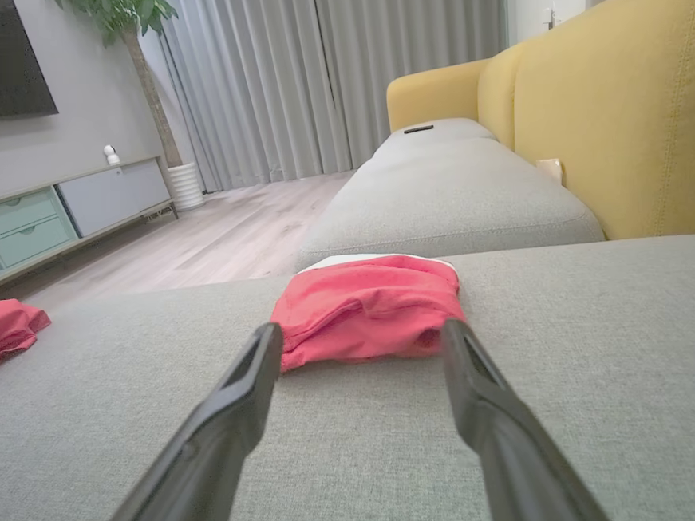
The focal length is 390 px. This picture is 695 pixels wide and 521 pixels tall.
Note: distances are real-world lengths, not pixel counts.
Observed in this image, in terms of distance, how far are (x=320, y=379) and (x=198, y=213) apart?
336.1cm

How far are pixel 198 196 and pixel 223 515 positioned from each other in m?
3.876

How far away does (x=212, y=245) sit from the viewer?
2310 mm

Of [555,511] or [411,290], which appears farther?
[411,290]

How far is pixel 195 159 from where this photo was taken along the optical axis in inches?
167.92

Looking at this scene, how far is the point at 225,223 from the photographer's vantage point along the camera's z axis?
280.3 cm

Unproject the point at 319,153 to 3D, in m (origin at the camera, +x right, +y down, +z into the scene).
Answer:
(-0.275, -1.053, 4.043)

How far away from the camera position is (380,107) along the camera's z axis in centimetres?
379.4

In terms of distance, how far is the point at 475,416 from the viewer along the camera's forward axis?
0.079m

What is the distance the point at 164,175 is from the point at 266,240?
160.5cm

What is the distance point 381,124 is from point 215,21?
1744mm

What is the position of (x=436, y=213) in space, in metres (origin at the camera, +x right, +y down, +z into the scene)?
(0.165, -0.086, 0.739)

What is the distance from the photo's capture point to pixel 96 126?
302.8 cm

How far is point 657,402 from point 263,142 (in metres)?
4.205

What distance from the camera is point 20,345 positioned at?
18.27 inches

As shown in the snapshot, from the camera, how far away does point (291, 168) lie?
414.8cm

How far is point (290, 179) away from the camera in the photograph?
4.174 metres

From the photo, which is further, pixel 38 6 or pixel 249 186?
pixel 249 186

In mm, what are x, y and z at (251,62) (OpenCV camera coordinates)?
(-882, -1819, 3833)

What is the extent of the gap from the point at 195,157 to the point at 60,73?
155.4 cm

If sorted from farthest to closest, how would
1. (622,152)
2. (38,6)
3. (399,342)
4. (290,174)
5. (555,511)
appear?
(290,174), (38,6), (622,152), (399,342), (555,511)

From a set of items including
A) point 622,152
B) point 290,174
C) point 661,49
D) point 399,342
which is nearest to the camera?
point 399,342

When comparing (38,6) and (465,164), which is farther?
(38,6)
